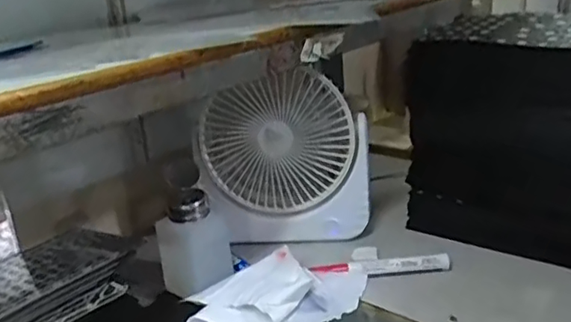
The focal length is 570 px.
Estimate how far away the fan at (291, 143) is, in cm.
62.4
